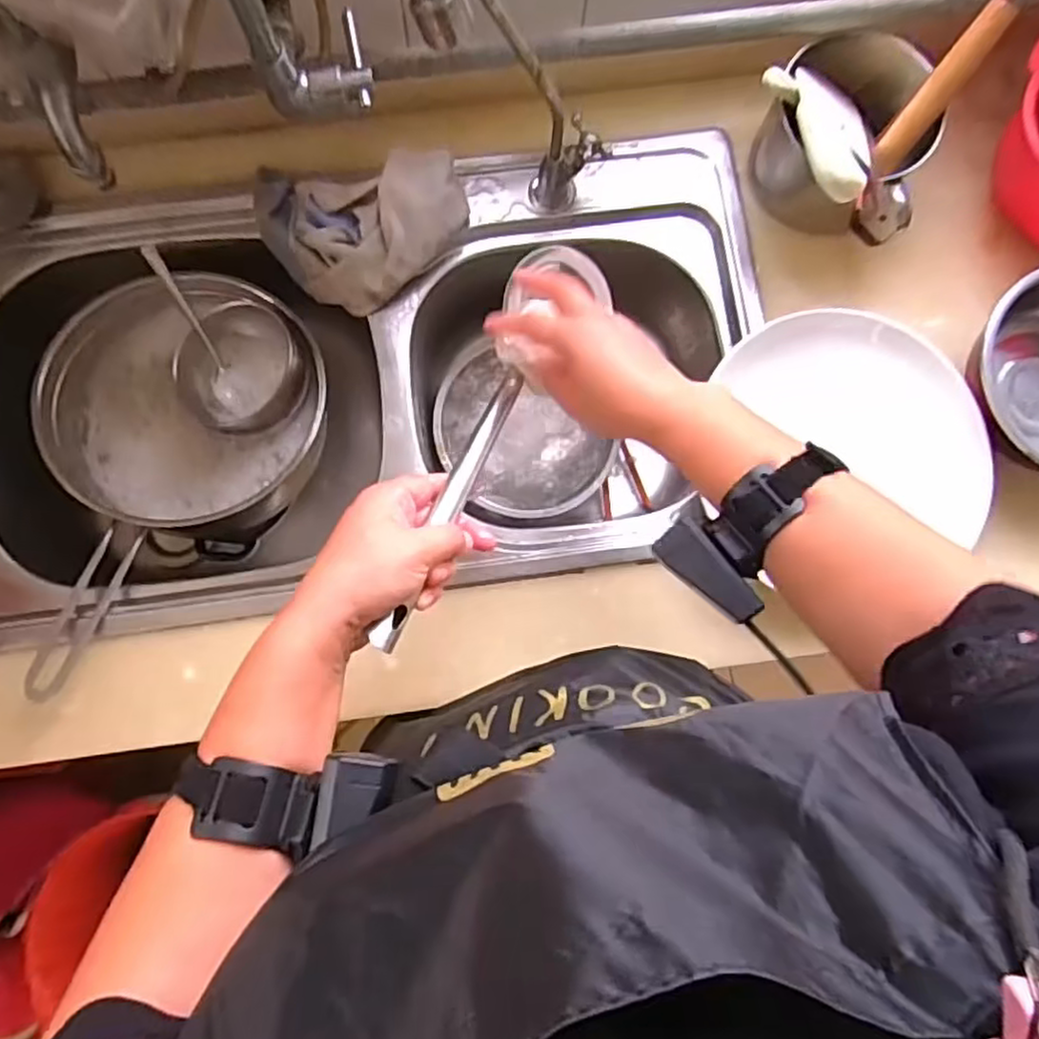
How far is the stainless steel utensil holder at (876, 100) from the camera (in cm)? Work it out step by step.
Edge pixels: (870, 31), (870, 244)
Real span ≈ 18.5 cm
Span in pixels = 244 − 31 = 213 px
Focal length ≈ 710 px
Distance from the camera = focal length × real span ÷ span in pixels = 710 × 18.5 ÷ 213 = 61.7 cm
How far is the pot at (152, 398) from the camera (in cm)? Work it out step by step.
Edge pixels: (29, 401), (326, 401)
Real span ≈ 28.8 cm
Span in pixels = 326 − 29 = 297 px
Distance from the camera = focal length × real span ÷ span in pixels = 710 × 28.8 ÷ 297 = 68.8 cm
